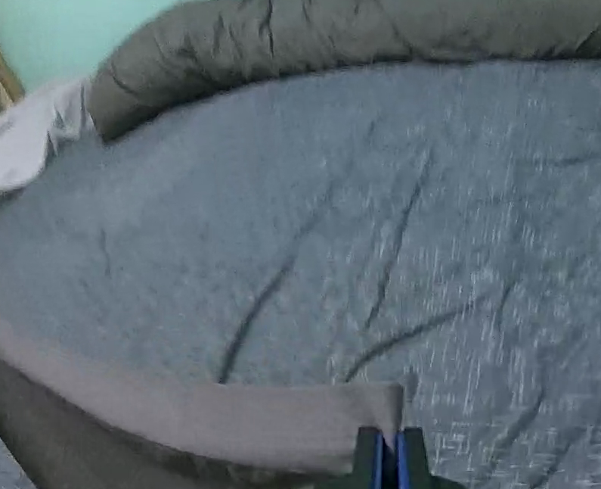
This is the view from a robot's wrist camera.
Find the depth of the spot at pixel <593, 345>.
278 mm
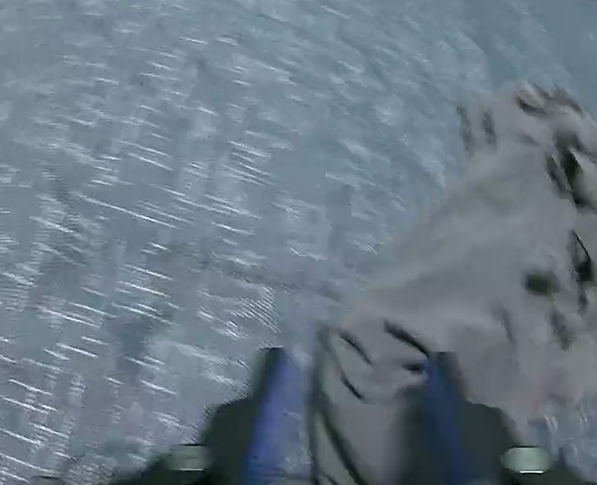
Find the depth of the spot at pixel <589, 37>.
509 mm
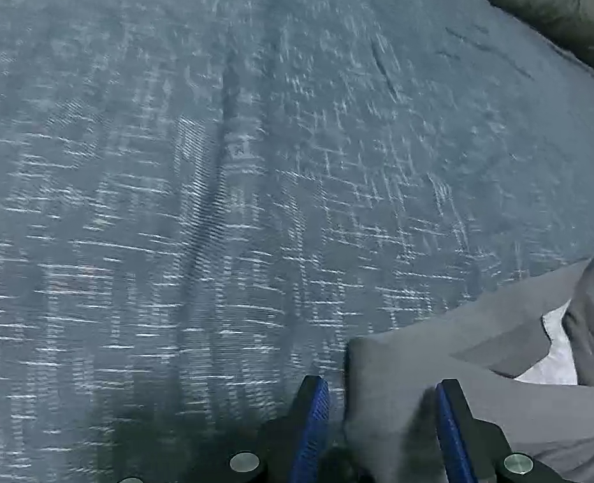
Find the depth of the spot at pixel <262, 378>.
119 mm
